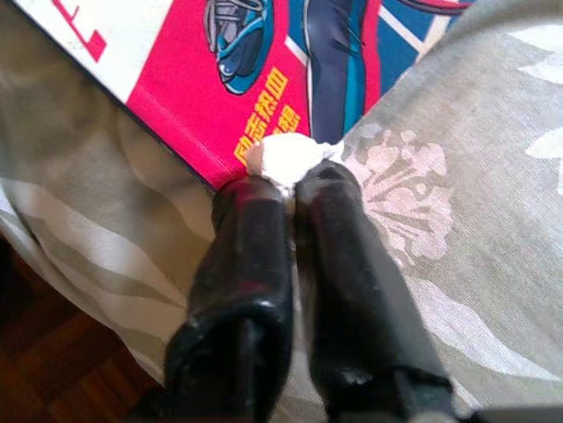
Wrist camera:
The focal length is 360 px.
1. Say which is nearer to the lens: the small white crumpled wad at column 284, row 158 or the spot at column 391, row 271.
spot at column 391, row 271
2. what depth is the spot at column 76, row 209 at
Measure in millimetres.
111
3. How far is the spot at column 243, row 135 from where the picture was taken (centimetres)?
9.0
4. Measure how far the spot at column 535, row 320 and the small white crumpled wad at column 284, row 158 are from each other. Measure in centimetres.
8.6
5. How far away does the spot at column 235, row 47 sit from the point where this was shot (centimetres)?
8.8
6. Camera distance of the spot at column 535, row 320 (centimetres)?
10.2
